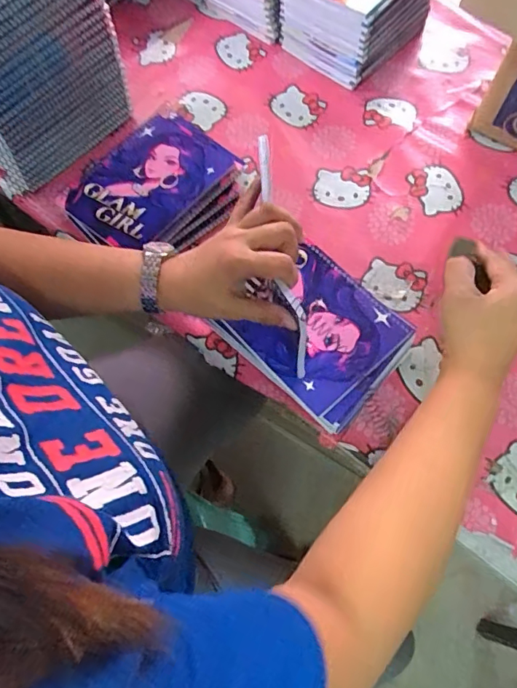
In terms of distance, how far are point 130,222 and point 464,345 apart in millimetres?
437

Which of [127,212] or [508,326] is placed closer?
[508,326]

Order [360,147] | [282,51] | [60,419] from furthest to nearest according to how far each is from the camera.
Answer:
[282,51]
[360,147]
[60,419]

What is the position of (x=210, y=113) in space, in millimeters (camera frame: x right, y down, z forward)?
(-74, -355, 755)

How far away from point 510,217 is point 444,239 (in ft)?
0.34

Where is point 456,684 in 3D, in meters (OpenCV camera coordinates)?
(0.442, 0.761, 1.095)

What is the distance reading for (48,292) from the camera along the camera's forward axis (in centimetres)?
44.0

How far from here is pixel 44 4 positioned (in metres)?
0.55

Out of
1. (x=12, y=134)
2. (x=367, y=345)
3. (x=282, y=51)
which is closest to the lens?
(x=367, y=345)

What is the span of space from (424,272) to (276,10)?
477 mm

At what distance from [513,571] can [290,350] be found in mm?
319

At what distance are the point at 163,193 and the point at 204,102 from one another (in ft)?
0.68

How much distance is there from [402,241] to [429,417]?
33.1 cm

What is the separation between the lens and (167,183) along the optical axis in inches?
25.93

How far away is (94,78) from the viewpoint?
65.1 centimetres

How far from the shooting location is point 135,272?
17.13 inches

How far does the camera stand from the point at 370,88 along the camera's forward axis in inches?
30.11

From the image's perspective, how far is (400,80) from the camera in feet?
2.51

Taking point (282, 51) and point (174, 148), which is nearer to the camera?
point (174, 148)

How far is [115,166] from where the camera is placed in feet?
2.19

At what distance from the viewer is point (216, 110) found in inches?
29.74

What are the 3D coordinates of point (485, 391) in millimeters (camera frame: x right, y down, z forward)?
(183, 38, 395)

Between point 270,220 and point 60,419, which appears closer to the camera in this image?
point 60,419
